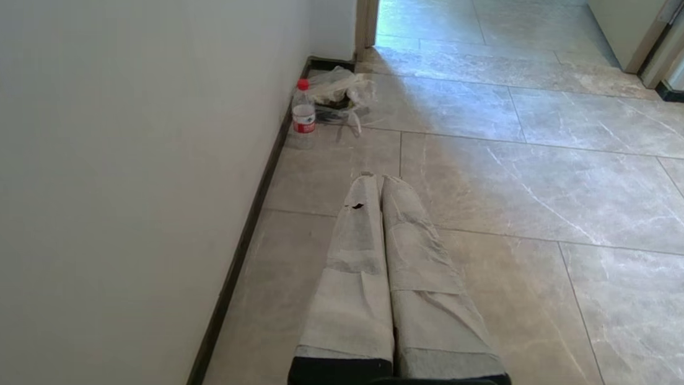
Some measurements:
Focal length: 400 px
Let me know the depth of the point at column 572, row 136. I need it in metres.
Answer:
1.363 m, roughly.
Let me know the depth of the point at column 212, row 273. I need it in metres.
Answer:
0.800 m, roughly.
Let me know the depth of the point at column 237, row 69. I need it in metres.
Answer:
0.830 m, roughly.
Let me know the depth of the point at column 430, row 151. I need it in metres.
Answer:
1.281 m, roughly.
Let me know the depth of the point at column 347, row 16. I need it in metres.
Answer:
1.512 m, roughly.
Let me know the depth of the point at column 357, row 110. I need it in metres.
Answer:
1.435 m, roughly.
